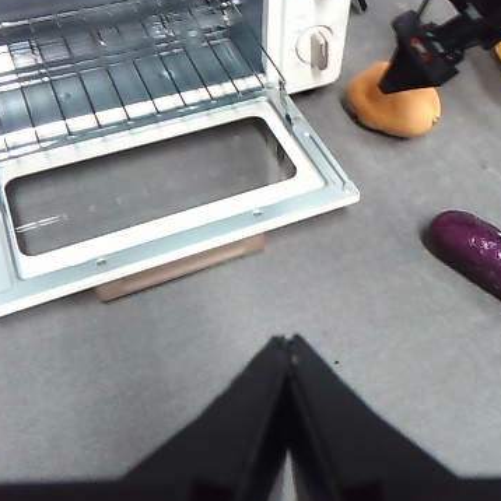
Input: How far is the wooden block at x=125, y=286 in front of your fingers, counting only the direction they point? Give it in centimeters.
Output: 33.3 cm ahead.
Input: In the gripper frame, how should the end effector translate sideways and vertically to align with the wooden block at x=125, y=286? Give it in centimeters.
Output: Move 12.3 cm to the left and 14.0 cm down.
